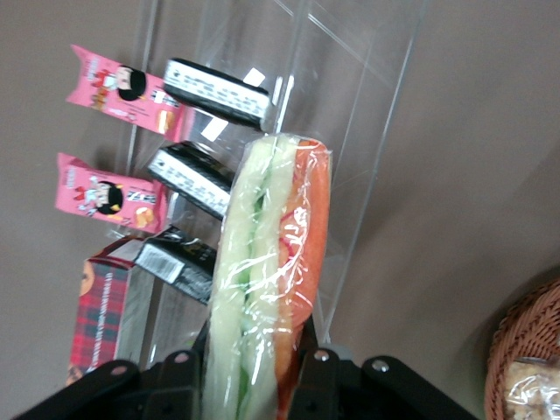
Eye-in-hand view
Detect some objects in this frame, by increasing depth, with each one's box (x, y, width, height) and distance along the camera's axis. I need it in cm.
clear plastic food package: [203, 134, 128, 286], 12.7 cm
black snack package: [164, 58, 106, 72], 23.2 cm
black snack package: [148, 143, 86, 77], 24.2 cm
black snack package: [135, 226, 81, 78], 25.6 cm
red plaid box: [66, 237, 87, 147], 29.6 cm
pink snack packet: [66, 45, 128, 98], 30.6 cm
pink snack packet: [55, 153, 113, 81], 32.6 cm
brown wicker basket: [485, 279, 75, 141], 34.4 cm
clear acrylic container: [117, 0, 312, 342], 36.0 cm
clear plastic food package: [504, 358, 56, 62], 36.7 cm

